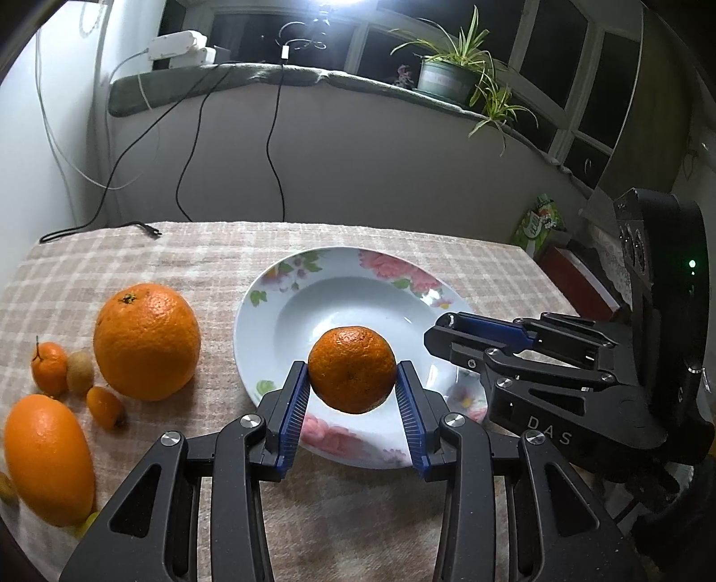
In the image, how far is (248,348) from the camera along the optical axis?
0.490 feet

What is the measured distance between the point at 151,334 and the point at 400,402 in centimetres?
12.5

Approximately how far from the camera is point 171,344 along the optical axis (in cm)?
12.1

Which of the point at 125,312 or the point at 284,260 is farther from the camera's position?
the point at 284,260

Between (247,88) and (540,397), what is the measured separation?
1.836 feet

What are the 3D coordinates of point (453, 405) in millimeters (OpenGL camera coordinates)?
(64, -69, -159)

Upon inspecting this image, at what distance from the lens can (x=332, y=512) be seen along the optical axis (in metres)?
0.114

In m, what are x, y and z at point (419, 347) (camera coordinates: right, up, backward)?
(0.052, -0.039, -0.209)

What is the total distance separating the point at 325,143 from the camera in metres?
0.485

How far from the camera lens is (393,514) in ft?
0.387

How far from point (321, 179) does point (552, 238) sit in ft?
2.414

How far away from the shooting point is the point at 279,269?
19.9cm

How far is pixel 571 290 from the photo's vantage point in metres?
0.658

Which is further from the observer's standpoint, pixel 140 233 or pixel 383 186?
pixel 383 186

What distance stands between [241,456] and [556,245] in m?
1.017

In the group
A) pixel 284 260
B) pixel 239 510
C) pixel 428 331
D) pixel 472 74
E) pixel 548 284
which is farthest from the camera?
pixel 472 74

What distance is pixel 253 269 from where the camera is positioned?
241mm

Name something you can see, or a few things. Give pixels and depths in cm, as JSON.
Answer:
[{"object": "mandarin", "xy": [351, 368], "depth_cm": 10.4}]
